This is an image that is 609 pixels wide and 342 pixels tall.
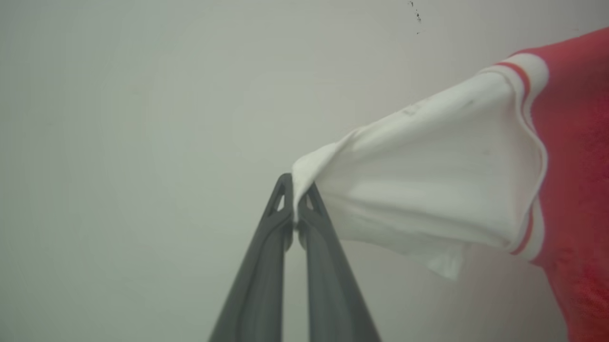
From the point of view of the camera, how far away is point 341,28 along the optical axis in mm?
364

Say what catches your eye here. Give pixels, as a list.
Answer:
- shirt [575, 143]
- white sleeve [428, 166]

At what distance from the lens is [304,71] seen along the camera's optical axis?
0.398m

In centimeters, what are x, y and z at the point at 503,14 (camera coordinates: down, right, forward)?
(-23.9, 32.0, 34.9)

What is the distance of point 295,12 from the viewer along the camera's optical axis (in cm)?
35.7

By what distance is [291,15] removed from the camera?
0.357 metres

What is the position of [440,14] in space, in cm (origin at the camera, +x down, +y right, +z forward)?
(-23.8, 21.9, 35.8)

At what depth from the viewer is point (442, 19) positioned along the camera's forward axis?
0.359 m

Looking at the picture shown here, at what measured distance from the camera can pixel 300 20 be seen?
1.179ft

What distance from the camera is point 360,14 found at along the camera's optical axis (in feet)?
1.186

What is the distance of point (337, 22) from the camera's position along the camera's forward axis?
0.361 metres
